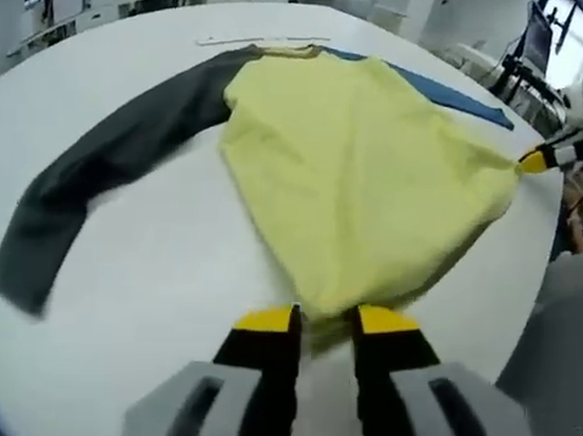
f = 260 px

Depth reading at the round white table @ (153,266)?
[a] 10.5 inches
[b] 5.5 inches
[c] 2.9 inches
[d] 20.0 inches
b
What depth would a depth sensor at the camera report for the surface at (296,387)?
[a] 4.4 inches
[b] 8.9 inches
a
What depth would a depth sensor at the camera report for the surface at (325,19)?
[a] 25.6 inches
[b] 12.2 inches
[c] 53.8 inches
a
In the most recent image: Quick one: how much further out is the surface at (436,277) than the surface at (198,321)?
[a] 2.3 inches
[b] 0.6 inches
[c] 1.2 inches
c
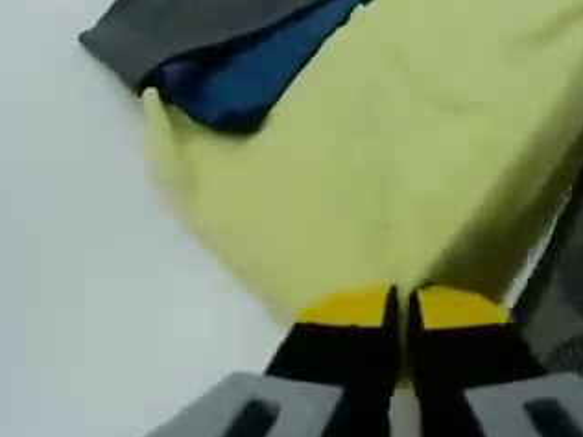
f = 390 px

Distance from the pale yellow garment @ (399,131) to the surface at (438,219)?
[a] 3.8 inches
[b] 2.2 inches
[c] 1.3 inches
b
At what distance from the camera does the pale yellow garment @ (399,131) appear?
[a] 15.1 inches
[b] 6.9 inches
b
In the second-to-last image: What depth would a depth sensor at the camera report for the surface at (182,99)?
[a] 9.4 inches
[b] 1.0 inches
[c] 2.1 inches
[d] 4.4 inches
a
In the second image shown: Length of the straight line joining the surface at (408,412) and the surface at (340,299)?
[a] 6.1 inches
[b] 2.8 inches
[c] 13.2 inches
b
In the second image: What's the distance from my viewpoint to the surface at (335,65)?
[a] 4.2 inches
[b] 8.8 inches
b
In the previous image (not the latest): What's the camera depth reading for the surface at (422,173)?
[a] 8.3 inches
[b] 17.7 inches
a
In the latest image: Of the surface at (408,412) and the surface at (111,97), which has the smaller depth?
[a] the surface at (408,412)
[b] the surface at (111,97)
a
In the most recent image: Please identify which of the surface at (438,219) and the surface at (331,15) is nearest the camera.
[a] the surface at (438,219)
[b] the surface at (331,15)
a
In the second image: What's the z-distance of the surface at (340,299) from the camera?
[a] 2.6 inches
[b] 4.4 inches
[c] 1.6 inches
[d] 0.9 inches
b
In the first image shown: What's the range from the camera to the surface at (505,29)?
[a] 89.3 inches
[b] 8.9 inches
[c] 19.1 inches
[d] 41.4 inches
a
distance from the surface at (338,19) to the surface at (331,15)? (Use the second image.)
0.3 inches
